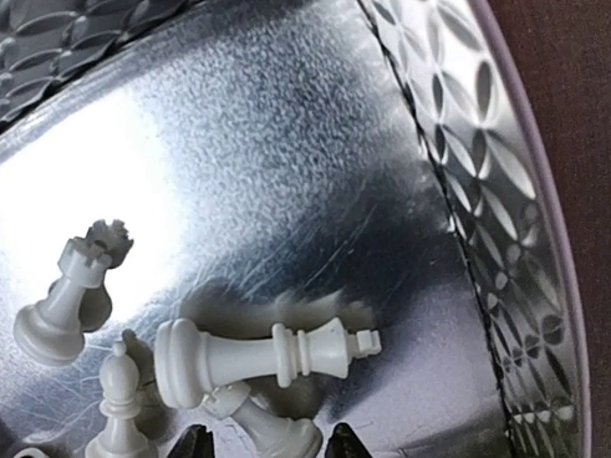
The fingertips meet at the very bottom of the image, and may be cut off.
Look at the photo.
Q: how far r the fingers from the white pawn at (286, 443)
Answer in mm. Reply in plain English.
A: The white pawn at (286, 443) sits 6 millimetres from the gripper's fingertips.
